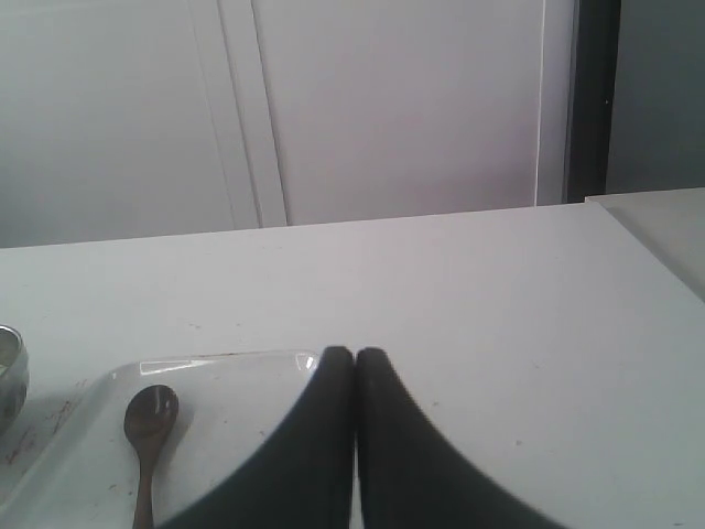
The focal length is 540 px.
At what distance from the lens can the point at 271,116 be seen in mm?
1069

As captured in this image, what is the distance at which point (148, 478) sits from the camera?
37.2 centimetres

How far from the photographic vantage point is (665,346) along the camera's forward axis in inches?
17.39

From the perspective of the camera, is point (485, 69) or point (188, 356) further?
point (485, 69)

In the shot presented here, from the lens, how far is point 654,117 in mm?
913

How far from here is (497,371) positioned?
43.6cm

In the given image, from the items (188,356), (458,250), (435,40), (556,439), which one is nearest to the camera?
(556,439)

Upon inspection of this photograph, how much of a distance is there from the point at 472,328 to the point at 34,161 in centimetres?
103.8

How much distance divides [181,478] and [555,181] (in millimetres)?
949

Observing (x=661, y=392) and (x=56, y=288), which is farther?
(x=56, y=288)

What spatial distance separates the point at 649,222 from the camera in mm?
680

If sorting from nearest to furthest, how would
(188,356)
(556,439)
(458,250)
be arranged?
(556,439) < (188,356) < (458,250)

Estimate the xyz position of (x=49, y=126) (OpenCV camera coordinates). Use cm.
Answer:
(-61.4, -23.1, 111.3)

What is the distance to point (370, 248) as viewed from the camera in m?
0.687

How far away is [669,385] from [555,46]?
76.9 centimetres

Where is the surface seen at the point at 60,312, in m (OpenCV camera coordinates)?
(-0.328, 0.082, 0.617)

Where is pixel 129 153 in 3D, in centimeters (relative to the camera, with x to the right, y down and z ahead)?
(-45.8, -17.7, 112.7)

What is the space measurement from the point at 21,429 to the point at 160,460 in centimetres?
13.6

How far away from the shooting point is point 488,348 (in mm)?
464

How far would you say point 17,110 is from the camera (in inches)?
43.39

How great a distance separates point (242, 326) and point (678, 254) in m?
0.470

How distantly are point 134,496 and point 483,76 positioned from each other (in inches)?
35.81
